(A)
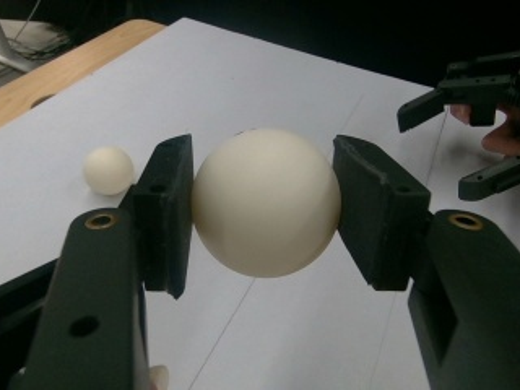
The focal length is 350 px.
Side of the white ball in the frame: left.
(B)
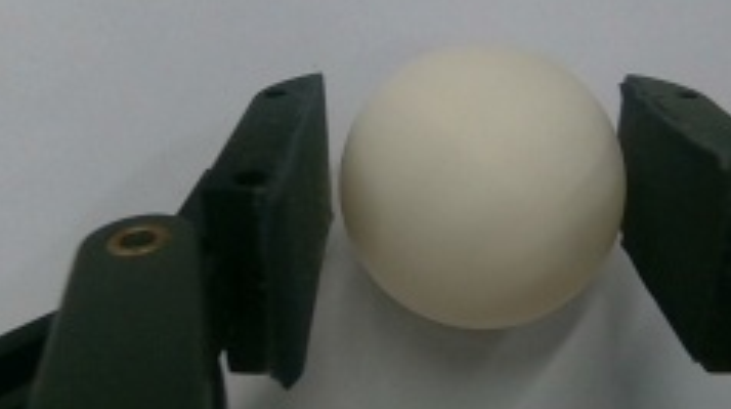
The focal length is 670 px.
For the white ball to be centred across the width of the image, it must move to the left.
